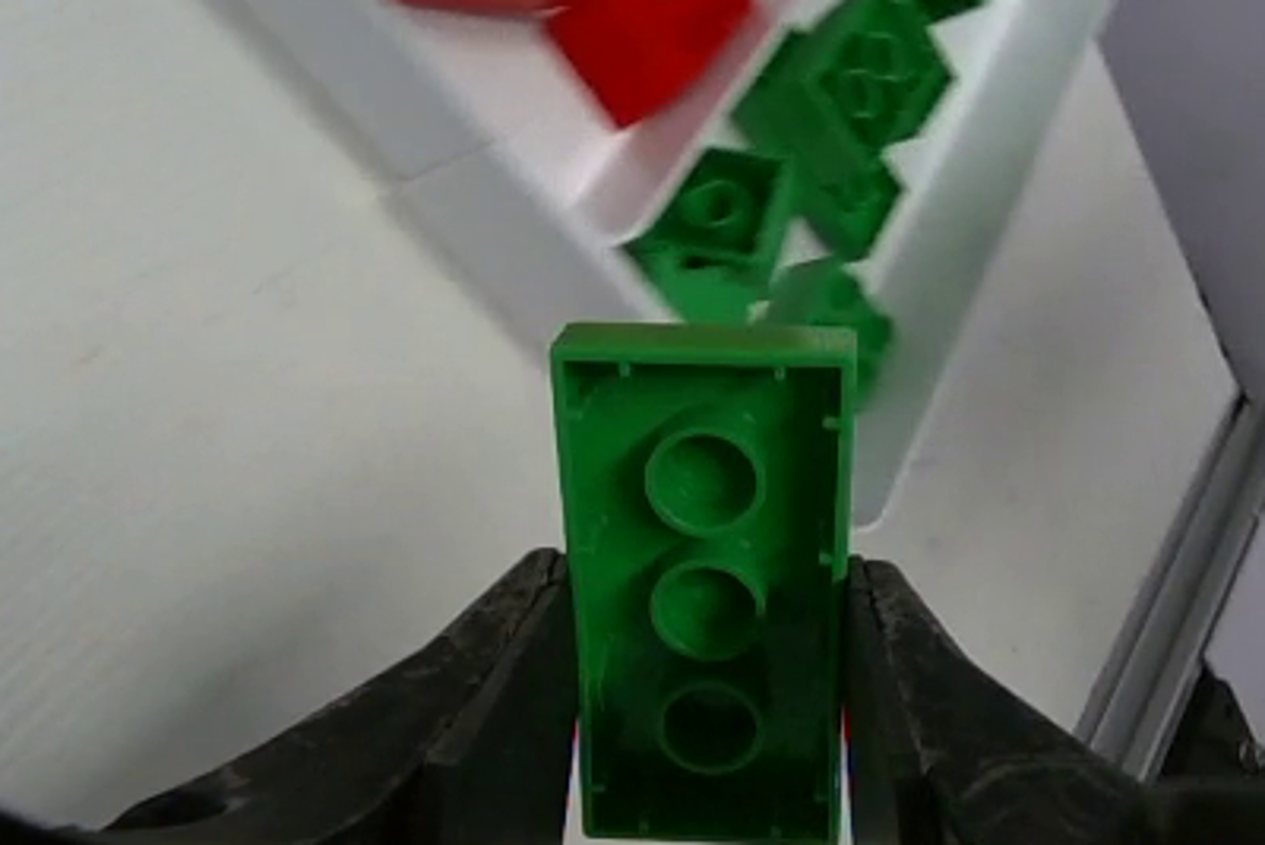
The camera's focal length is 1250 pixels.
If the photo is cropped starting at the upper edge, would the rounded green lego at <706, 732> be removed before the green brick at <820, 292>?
no
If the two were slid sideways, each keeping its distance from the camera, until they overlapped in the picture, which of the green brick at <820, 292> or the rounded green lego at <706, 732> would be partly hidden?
the green brick
